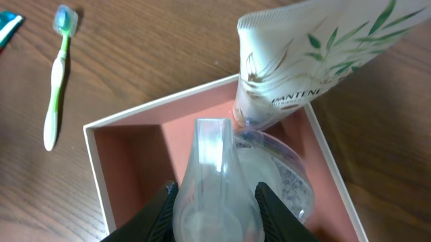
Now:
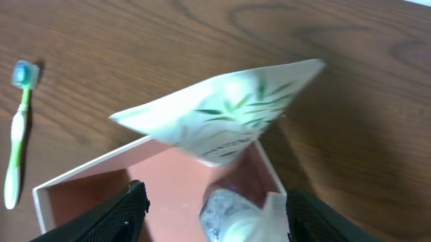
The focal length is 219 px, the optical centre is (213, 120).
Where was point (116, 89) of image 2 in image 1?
[155, 45]
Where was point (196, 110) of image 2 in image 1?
[307, 34]
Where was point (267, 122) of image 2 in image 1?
[352, 69]
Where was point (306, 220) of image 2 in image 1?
on the gripper
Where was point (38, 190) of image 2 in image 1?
[87, 129]
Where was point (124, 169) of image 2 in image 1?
[158, 126]
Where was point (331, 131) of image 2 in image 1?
[371, 110]
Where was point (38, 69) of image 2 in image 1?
[77, 17]
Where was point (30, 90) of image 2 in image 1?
[69, 37]
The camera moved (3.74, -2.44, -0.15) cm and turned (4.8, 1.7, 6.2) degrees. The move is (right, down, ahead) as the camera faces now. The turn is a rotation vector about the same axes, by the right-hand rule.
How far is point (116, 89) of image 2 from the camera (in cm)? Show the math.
In image 1: (155, 45)
Lens distortion: small
With the camera's turn undone = (155, 45) rotated by (-4.8, -1.7, -6.2) degrees = (143, 71)
Parallax in x = 143 - 116 = 27 px
Pixels from centre = 143 - 213 = -70 px
Depth = (focal length · move right - pixels from centre · move ahead) / parallax = (219 · 3.74 - (-70) · (-0.15)) / 27 = (819.06 - 10.5) / 27 = 808.56 / 27 = 29.9 cm
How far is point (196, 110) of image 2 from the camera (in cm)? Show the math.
In image 1: (307, 34)
Lens distortion: small
With the camera's turn undone = (307, 34) rotated by (-4.8, -1.7, -6.2) degrees = (288, 47)
Parallax in x = 288 - 196 = 92 px
Pixels from centre = 288 - 213 = 75 px
Depth = (focal length · move right - pixels from centre · move ahead) / parallax = (219 · 3.74 - 75 · (-0.15)) / 92 = (819.06 - (-11.25)) / 92 = 830.31 / 92 = 9.0 cm
